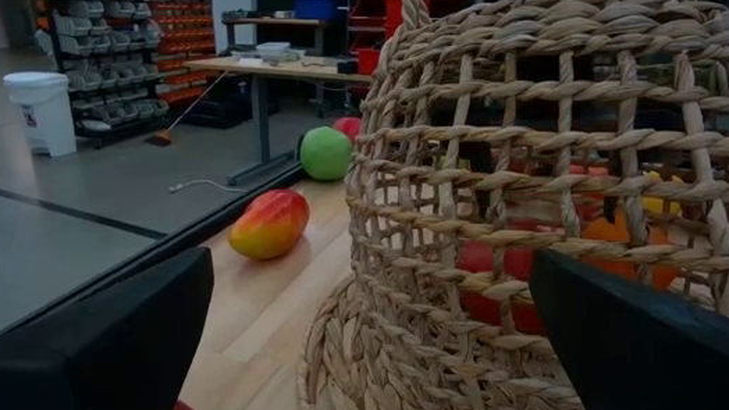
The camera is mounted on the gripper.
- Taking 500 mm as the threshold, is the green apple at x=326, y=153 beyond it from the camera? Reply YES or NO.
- YES
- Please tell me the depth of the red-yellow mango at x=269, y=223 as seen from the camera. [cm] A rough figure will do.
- 44 cm
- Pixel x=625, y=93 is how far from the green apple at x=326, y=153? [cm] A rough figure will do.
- 50 cm
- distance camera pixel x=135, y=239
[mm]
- 2084 mm
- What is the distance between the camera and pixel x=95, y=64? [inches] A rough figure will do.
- 126 in
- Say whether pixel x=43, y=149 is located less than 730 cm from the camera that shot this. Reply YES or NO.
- YES
